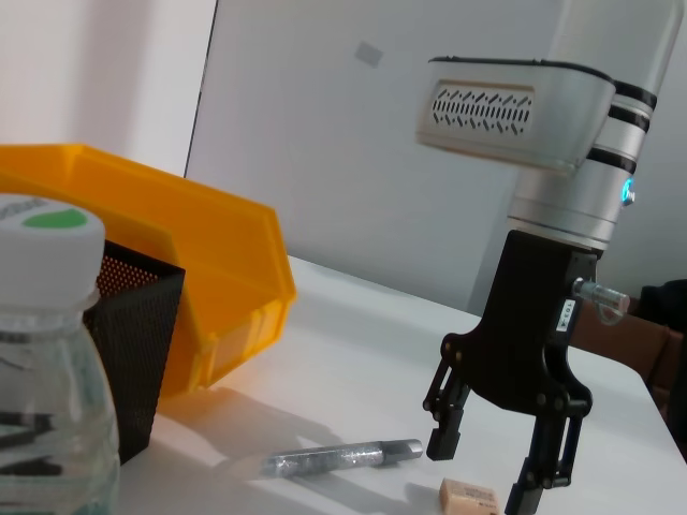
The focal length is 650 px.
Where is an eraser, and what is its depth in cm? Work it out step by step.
Pixel: (468, 497)
Endpoints: (439, 496), (496, 496)
Apparent span = 496 - 439 = 57 px
Real span: about 3.5 cm
Distance = focal length * real span / apparent span = 650 * 3.5 / 57 = 39.9 cm
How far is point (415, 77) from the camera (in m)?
0.77
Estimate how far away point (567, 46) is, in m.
0.31
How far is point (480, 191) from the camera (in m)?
0.78
